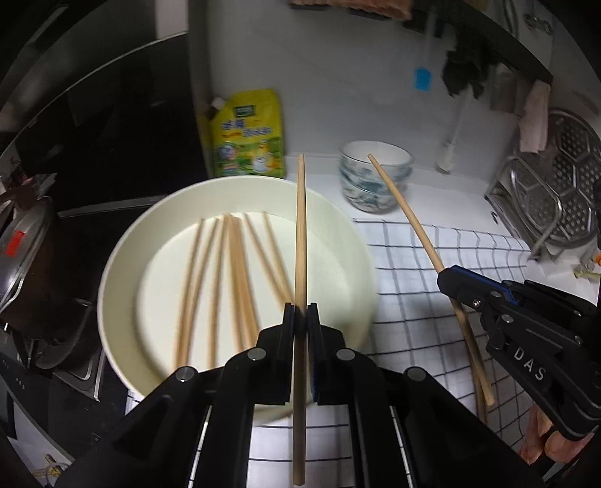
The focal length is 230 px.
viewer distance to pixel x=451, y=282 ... 5.2 in.
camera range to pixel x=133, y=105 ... 9.1 in.
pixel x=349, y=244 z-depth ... 9.9 in.
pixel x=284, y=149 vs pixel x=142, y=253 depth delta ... 6.4 in.
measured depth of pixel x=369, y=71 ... 11.4 in.
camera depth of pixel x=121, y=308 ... 7.8 in.
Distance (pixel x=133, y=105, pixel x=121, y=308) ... 11.8 in.
